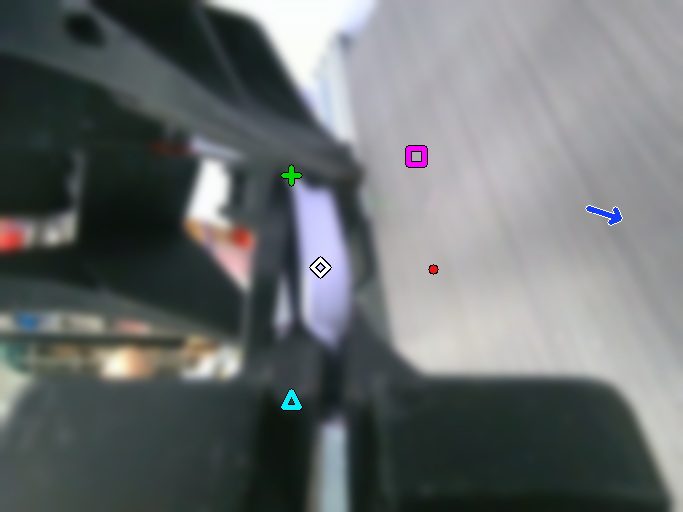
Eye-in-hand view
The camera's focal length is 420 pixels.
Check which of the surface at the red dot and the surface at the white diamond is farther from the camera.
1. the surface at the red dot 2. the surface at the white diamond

1

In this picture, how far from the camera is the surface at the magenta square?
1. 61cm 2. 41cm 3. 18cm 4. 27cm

2

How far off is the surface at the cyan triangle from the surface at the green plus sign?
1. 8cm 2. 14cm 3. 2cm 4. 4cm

1

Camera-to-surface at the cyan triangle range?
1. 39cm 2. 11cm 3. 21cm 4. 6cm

4

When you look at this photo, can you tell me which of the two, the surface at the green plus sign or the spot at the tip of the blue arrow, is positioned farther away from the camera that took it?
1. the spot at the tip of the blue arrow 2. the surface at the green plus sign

1

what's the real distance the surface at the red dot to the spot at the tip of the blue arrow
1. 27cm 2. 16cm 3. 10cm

2

